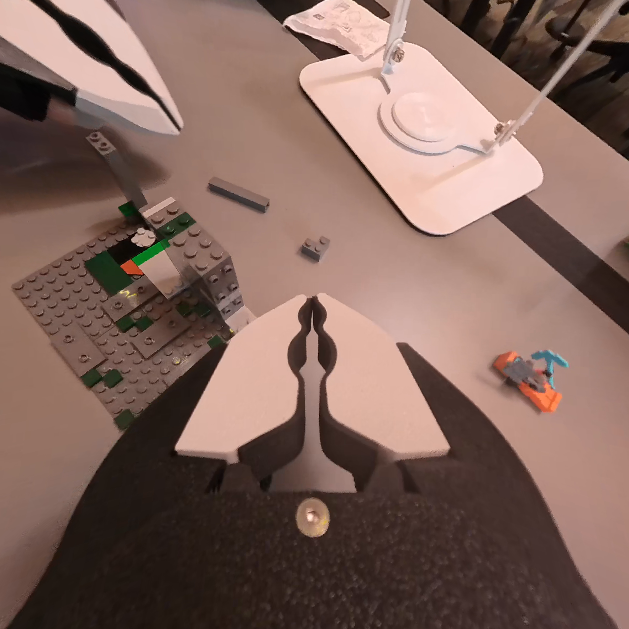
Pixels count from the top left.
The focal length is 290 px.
the grey tower near (208, 266) observed depth (centimeters) = 12.6
distance from camera to the surface at (608, 611) (centimeters) = 16.4
the surface at (148, 365) depth (centimeters) = 17.5
far object the surface at (425, 250) vs the surface at (316, 445) = surface at (425, 250)
dist the grey tower near (208, 266) to the surface at (316, 445) (centimeters) = 12.3
the surface at (21, 274) depth value (centimeters) = 18.8
